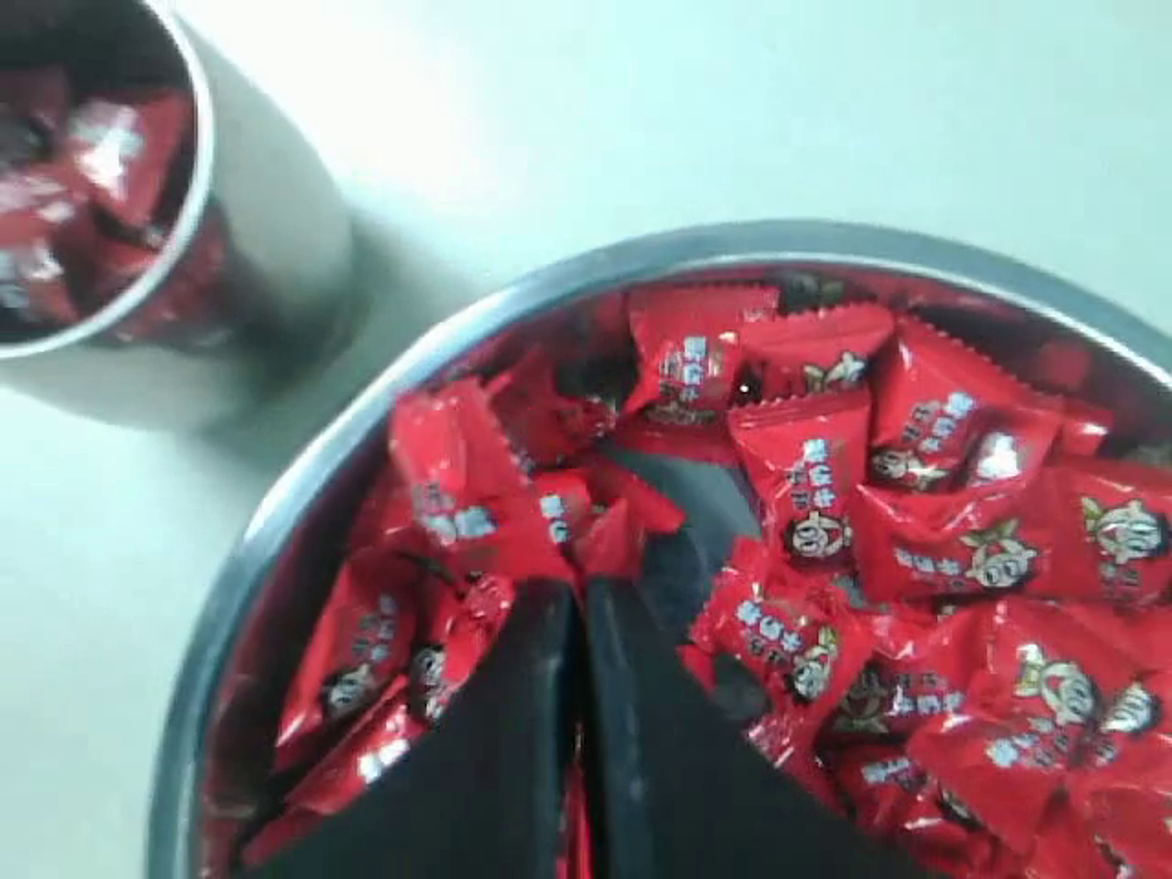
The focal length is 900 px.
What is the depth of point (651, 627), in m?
0.10
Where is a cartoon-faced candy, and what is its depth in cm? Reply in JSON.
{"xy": [1128, 531], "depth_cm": 17.2}
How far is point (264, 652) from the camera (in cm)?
17.5
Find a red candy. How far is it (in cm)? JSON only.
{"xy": [803, 447], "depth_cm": 18.1}
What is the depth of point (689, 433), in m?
0.19
